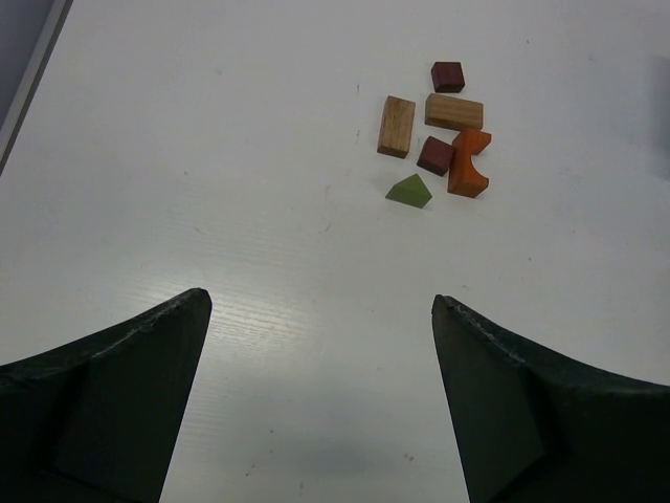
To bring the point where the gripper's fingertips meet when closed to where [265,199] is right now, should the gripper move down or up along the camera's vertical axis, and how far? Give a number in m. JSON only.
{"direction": "up", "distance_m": 0.069}

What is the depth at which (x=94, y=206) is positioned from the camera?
0.358 meters

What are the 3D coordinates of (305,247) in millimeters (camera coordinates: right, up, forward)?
(-27, 7, 378)

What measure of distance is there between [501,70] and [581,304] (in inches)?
10.67

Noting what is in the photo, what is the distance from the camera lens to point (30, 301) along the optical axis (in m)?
0.332

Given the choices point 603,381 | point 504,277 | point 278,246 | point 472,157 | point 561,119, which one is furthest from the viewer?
point 561,119

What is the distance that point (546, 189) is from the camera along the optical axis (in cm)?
43.4

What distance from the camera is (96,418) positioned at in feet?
0.269

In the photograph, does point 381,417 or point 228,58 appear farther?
point 228,58

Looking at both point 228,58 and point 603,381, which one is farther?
point 228,58

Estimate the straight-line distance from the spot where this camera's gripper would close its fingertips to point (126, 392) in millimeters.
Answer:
71

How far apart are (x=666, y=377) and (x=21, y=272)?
0.599 meters

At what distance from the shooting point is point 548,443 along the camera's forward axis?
0.223ft

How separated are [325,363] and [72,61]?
0.371 meters

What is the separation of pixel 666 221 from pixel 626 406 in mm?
520

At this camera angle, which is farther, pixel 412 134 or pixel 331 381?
pixel 412 134

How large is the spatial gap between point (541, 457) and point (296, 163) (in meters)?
0.357

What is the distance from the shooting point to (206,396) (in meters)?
0.335

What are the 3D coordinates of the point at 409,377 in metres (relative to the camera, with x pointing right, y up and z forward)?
(0.066, -0.108, 0.364)

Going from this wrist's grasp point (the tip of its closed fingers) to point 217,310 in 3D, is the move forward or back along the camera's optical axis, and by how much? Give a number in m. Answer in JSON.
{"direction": "forward", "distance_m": 0.203}

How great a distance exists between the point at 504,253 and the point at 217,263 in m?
0.276

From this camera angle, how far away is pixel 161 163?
0.377 metres

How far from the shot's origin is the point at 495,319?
1.278 feet

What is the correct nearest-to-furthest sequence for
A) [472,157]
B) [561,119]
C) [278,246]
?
[278,246] < [472,157] < [561,119]

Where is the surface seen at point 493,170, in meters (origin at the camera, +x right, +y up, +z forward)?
(0.166, 0.089, 0.430)

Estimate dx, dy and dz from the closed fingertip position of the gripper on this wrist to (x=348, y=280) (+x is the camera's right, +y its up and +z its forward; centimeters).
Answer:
(1.8, -0.6, 22.7)

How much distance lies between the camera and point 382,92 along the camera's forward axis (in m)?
0.432
